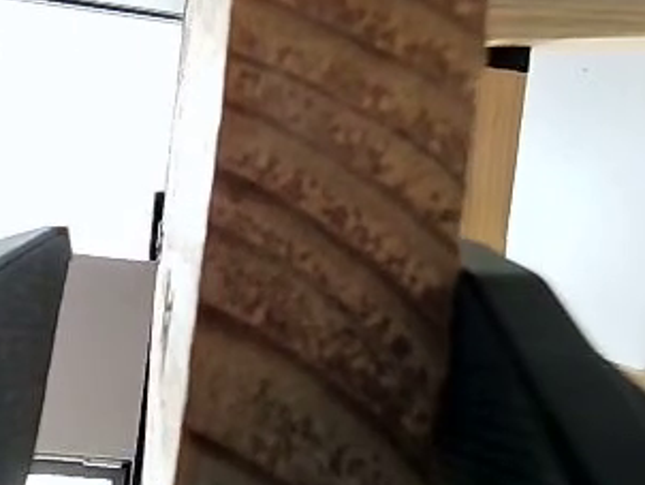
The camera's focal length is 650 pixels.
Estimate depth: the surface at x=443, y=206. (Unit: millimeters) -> 75 millimeters
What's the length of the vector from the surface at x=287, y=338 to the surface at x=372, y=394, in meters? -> 0.011 meters
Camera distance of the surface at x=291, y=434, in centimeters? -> 7.1 centimeters
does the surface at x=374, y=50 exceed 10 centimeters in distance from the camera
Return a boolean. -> false
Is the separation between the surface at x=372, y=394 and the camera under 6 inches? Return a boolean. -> true
